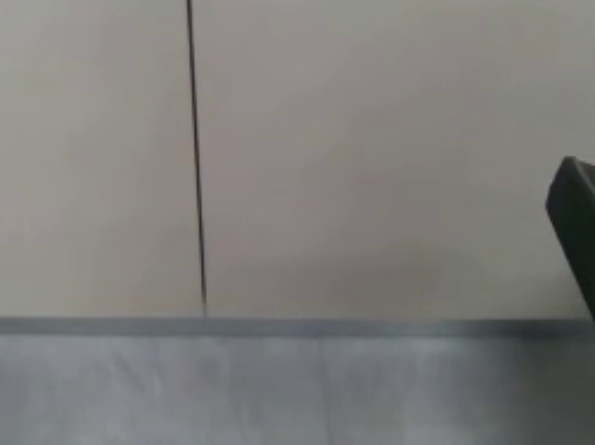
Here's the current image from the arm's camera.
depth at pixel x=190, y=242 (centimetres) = 59.3
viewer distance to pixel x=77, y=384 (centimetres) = 74.0
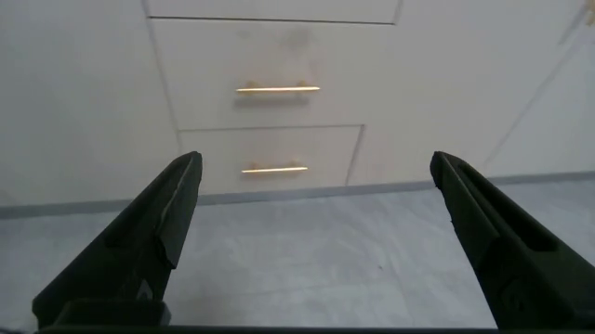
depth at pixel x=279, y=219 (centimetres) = 80.9
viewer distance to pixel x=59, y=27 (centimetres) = 45.2
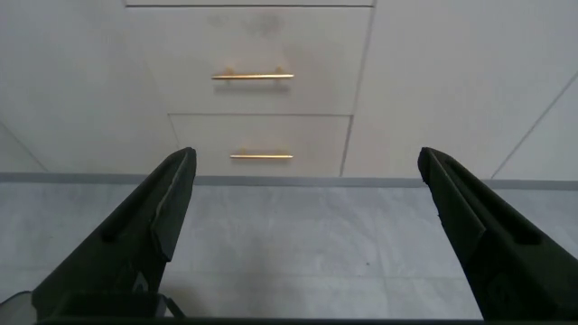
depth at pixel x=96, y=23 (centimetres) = 49.6
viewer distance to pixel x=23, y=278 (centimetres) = 70.7
